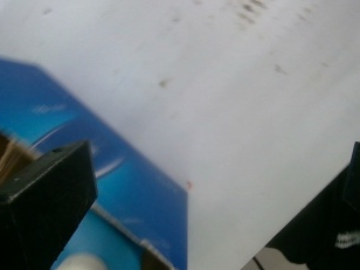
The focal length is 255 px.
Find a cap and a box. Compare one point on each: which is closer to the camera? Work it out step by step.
Cap: pixel (80, 269), depth ~ 15.1 cm
Box: pixel (140, 193), depth ~ 23.2 cm
Comparison: 15.1 < 23.2
Answer: cap
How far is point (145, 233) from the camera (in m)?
0.19
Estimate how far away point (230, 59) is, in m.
0.31
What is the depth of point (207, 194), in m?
0.34
